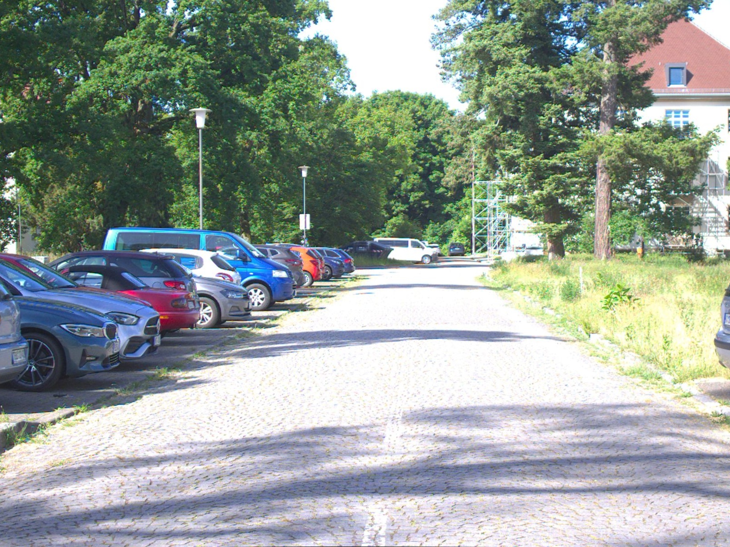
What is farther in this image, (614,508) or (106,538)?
(614,508)

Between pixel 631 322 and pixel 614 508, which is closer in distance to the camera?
pixel 614 508

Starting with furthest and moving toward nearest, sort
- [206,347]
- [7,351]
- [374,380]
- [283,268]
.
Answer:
1. [283,268]
2. [206,347]
3. [374,380]
4. [7,351]

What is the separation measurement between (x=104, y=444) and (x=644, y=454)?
4271 mm

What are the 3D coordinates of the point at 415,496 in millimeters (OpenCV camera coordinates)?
(309, 1355, 9579)

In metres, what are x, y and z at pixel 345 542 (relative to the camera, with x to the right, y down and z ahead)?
(-0.11, 1.41, 8.23)

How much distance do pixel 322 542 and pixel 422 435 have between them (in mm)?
4511

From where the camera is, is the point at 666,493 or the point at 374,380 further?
the point at 374,380

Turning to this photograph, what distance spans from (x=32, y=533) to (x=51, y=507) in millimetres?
782

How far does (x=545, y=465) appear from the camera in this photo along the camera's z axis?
1103cm

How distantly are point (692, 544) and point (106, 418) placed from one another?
778 centimetres

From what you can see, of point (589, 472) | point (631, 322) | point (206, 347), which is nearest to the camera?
point (589, 472)

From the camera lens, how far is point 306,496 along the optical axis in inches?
378

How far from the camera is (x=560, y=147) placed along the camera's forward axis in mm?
78005

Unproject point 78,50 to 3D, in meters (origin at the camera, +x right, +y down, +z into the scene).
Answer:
(-13.77, -10.66, 74.88)

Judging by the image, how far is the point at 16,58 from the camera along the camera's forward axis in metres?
75.5

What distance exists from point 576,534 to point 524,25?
71063 millimetres

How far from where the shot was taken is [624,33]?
2880 inches

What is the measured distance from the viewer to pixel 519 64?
77.7 m

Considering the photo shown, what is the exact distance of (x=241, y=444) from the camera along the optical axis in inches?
483

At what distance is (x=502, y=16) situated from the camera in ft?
258

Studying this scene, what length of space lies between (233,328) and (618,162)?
48.9 meters

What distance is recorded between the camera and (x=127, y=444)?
40.6 feet
